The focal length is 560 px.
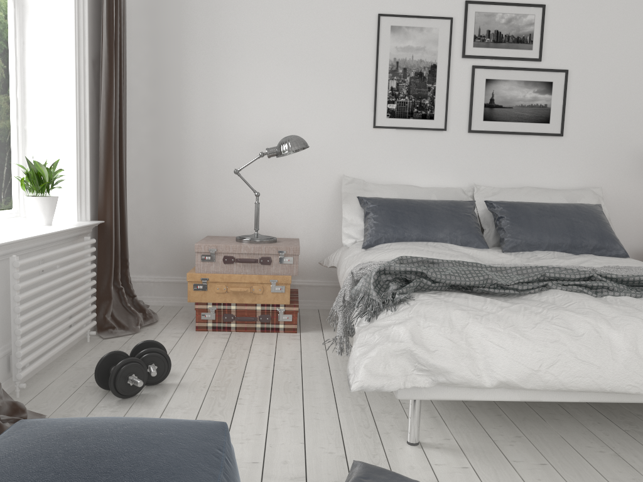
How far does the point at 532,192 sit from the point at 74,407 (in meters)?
3.17

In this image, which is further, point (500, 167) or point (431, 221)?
point (500, 167)

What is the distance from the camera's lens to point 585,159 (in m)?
4.21

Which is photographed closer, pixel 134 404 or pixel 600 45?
pixel 134 404

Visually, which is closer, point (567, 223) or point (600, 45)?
point (567, 223)

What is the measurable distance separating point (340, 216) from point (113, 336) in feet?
5.88

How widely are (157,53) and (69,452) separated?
136 inches

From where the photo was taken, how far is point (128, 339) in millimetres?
3273

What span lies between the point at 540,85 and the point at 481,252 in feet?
5.14

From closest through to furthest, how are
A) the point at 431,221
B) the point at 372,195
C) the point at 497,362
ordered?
1. the point at 497,362
2. the point at 431,221
3. the point at 372,195

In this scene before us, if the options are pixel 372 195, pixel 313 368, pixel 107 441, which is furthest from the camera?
pixel 372 195

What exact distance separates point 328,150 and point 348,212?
0.57 meters

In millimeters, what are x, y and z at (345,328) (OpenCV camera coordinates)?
(114, 415, 2637)

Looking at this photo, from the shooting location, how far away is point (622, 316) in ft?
6.67

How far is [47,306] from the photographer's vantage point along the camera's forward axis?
8.40 feet

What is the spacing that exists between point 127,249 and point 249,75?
151 cm

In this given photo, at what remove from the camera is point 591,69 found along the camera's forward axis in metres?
4.14

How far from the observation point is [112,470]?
3.40 feet

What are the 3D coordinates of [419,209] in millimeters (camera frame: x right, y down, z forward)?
(641, -207, 3631)

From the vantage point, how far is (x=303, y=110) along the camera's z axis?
407cm

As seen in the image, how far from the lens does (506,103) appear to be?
413 cm

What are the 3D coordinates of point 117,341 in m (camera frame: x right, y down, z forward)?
(-1.18, 0.58, 3.23)

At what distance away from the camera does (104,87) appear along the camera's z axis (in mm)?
3321
